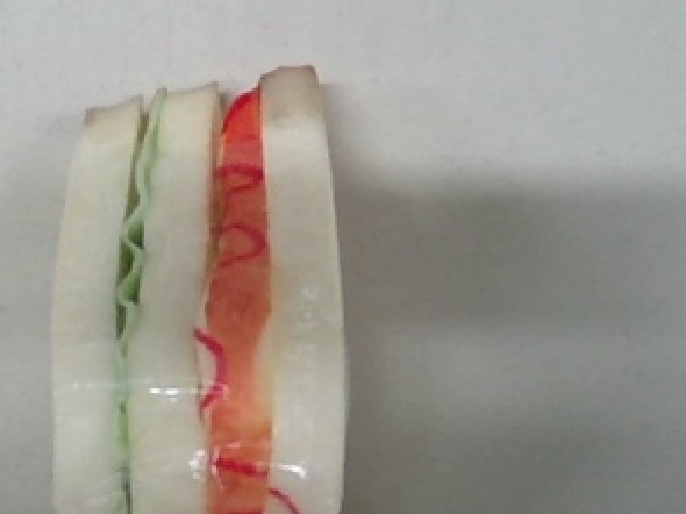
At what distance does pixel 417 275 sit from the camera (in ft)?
0.67

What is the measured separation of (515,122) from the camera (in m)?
0.20

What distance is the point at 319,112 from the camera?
164mm

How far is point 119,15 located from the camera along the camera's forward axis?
18.8 cm

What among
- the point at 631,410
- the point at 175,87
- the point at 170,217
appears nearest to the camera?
the point at 170,217

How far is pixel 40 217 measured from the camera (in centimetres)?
19.6

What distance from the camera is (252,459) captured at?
125mm

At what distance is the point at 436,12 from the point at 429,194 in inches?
1.45

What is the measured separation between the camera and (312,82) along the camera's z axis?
6.87 inches

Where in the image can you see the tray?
(677, 252)

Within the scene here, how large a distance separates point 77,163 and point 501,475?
123 mm

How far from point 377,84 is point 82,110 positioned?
0.205 feet

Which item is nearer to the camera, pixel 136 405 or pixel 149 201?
pixel 136 405

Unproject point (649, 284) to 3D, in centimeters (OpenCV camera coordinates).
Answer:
(6.7, 0.7, 20.6)

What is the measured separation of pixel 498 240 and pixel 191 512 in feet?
0.35

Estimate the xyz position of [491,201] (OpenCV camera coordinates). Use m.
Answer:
(0.032, -0.012, 0.200)

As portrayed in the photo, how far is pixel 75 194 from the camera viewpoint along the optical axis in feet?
0.49

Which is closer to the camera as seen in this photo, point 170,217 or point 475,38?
point 170,217

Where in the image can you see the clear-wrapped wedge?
(205, 391)
